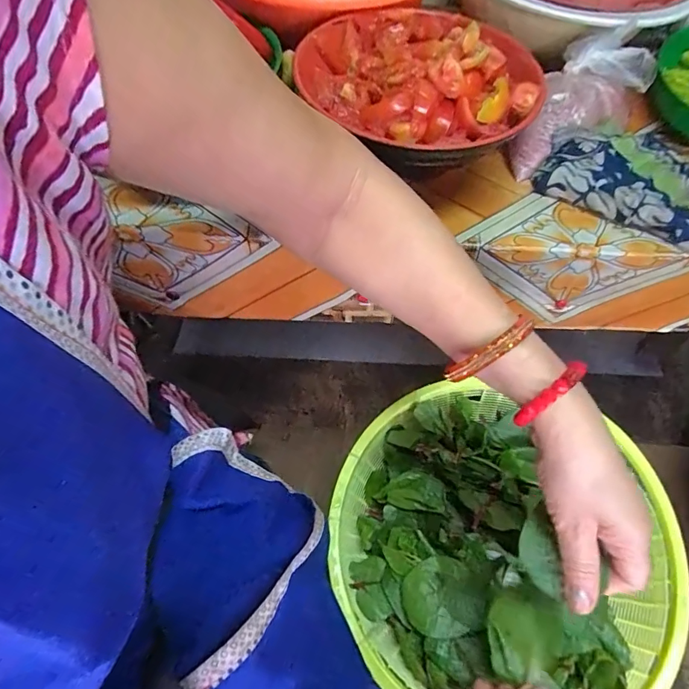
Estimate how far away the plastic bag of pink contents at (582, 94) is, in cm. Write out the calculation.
Edge pixels: (620, 27), (527, 180)
Actual size: about 16.6 cm
Size in the image = sqrt((620 - 527)^2 + (180 - 27)^2) = 179 px
Focal length: about 440 px
Depth = focal length * actual size / size in the image = 440 * 16.6 / 179 = 40.8 cm
